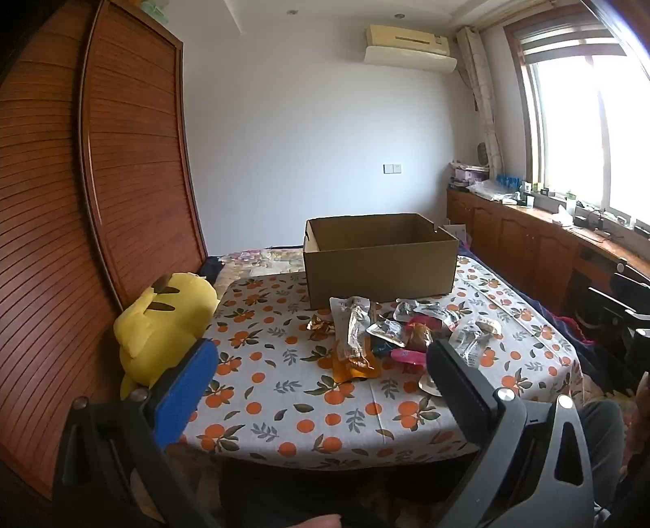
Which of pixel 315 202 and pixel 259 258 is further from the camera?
pixel 315 202

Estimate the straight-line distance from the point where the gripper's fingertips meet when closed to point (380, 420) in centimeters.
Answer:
20.6

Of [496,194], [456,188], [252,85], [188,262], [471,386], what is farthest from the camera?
[456,188]

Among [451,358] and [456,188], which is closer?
[451,358]

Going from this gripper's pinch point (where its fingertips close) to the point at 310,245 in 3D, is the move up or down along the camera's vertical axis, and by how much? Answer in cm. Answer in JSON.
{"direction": "up", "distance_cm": 8.9}

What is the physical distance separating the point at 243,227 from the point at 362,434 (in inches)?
88.05

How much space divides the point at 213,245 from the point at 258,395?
226.2cm

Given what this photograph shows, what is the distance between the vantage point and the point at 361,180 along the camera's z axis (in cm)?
214.5

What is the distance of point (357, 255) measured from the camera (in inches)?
17.26

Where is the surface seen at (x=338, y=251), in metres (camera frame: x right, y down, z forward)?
(0.026, -0.032, 0.433)

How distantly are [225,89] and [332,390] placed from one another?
95.48 inches

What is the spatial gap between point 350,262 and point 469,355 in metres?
0.259

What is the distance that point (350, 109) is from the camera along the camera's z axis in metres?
1.867

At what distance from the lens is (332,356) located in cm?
36.8

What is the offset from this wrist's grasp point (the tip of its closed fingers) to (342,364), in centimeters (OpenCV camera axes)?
(2.9, 10.4, 21.7)

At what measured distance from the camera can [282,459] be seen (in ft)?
0.737

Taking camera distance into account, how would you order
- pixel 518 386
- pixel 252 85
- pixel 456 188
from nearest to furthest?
pixel 518 386 → pixel 252 85 → pixel 456 188

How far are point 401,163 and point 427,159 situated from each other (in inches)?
10.77

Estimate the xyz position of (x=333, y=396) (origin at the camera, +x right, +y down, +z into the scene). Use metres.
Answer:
(0.013, 0.168, 0.300)

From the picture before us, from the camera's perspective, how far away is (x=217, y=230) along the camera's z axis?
2.237m

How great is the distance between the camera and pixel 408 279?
0.468 m

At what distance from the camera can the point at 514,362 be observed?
28.9cm

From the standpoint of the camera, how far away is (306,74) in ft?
5.568

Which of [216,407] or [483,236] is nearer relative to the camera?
[216,407]

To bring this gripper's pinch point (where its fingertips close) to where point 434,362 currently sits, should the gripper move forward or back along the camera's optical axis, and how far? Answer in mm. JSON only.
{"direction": "back", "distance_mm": 33}

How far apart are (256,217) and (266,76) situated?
1.334 metres

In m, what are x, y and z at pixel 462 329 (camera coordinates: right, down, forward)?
(0.235, 0.101, 0.366)
